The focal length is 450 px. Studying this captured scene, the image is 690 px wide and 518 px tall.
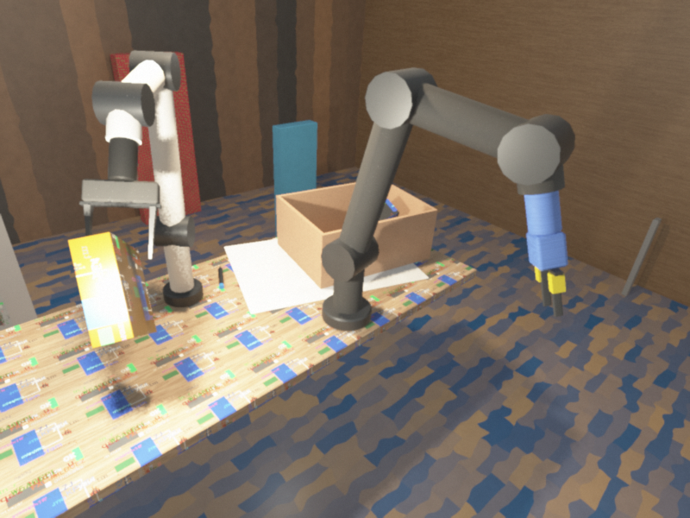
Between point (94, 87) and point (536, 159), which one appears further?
point (94, 87)

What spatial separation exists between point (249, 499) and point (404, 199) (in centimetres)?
121.0

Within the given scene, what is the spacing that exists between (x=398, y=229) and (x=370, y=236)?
329 millimetres

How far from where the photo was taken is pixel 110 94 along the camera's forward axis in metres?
0.792

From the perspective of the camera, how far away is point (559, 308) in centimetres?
80.3

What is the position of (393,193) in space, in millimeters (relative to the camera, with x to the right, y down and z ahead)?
(165, -221, 1534)

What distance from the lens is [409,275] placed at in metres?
1.361

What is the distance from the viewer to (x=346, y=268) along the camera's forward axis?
40.68 inches

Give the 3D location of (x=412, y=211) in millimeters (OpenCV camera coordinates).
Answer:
(220, -153, 1467)

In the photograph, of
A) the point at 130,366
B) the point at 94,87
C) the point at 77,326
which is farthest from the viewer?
the point at 77,326

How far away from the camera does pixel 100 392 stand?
0.912m

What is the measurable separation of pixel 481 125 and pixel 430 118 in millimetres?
91

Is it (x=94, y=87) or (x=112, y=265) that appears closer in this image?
(x=112, y=265)

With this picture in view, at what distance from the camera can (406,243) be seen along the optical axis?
137.3cm

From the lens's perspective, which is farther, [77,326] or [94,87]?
[77,326]

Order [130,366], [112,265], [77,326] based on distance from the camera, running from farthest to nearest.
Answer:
1. [77,326]
2. [130,366]
3. [112,265]

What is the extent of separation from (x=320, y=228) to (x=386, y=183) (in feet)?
2.103

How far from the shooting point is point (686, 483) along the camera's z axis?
1.798m

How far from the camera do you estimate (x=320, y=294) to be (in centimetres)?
125.0

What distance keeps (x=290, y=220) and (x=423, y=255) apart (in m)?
0.433

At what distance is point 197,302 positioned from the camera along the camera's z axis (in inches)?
46.76

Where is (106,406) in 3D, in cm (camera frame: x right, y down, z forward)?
(-46.6, 28.7, 88.3)

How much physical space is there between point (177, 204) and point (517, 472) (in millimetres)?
1635
